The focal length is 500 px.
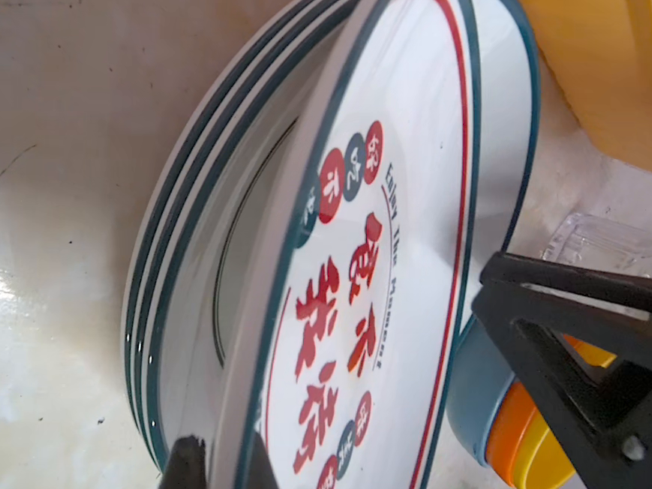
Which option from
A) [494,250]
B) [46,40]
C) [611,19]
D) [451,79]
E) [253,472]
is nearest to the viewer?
[253,472]

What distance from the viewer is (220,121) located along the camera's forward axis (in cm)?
11.4

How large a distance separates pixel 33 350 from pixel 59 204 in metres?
0.045

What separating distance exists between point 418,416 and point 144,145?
0.173 m

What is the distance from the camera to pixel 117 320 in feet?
0.523

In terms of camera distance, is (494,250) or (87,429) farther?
(494,250)

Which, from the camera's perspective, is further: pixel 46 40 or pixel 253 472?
pixel 46 40

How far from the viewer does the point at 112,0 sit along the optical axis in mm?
114

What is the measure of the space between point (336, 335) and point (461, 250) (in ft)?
0.311

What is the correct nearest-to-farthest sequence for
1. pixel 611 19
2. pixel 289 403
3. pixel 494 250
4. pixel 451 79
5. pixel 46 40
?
pixel 46 40
pixel 289 403
pixel 451 79
pixel 611 19
pixel 494 250

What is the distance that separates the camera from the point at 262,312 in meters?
0.076

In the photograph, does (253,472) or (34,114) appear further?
(34,114)

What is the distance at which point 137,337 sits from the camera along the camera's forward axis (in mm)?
126

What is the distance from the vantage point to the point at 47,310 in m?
0.138

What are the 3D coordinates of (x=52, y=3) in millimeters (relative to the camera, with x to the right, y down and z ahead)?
(-65, -54, 104)

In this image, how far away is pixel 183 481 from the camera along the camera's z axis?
0.080m

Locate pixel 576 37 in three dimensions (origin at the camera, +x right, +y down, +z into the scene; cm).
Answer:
(10.7, -8.7, 24.5)

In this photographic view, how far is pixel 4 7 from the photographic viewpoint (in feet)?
0.316

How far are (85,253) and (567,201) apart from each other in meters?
0.388

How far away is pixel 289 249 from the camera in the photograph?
0.253 feet

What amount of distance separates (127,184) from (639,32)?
0.193 metres

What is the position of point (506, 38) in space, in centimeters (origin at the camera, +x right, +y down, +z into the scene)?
(6.3, -7.0, 19.5)

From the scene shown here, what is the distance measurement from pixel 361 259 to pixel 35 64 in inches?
4.62
